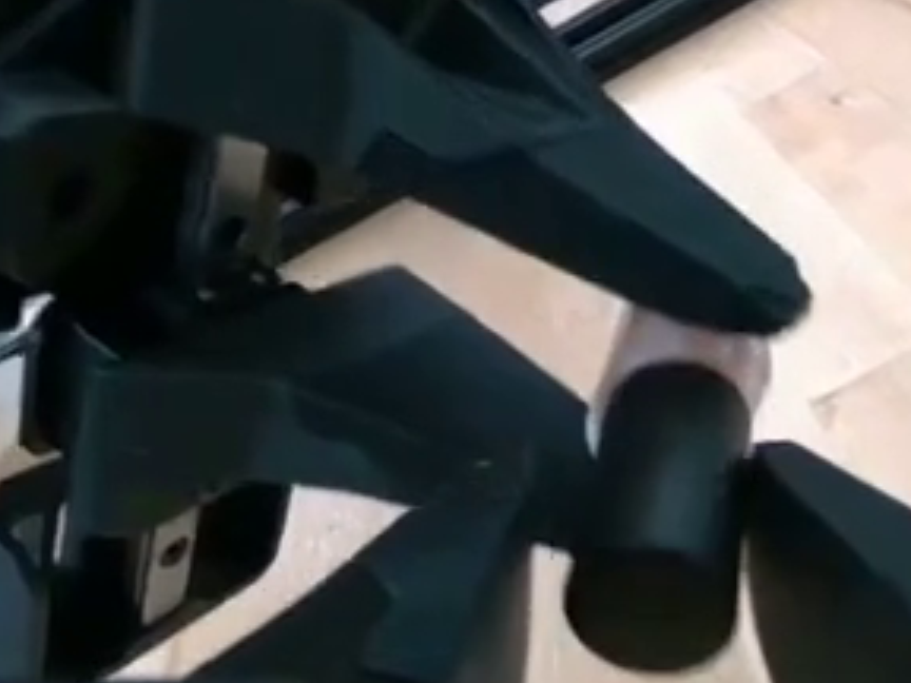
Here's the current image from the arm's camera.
### How long is the dark cap @ (656, 501)?
[a] 50 mm
[b] 31 mm
b

### How wide does the hand have to open to take the dark cap @ (656, 501)?
14 mm

### depth of the dark cap @ (656, 501)
[a] 43 mm
[b] 423 mm
[c] 198 mm
[d] 92 mm
d

